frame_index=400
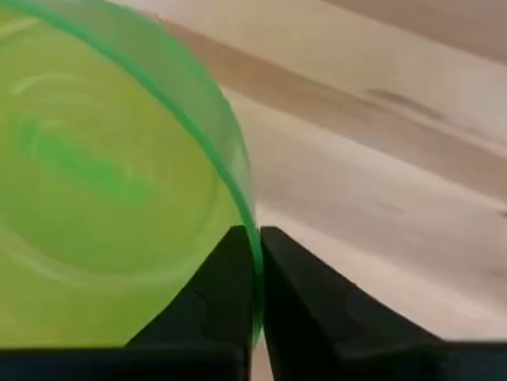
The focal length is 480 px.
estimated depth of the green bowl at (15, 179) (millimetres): 135
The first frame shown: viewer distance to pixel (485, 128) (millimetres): 184
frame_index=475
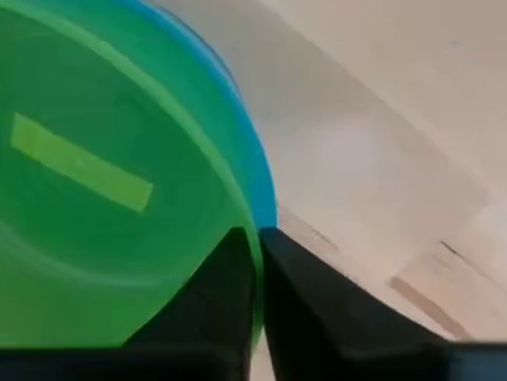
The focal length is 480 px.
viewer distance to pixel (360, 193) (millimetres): 165
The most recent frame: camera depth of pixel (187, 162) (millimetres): 134
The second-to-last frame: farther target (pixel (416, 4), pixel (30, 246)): pixel (416, 4)
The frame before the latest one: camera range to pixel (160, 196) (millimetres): 133
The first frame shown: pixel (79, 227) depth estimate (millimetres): 140
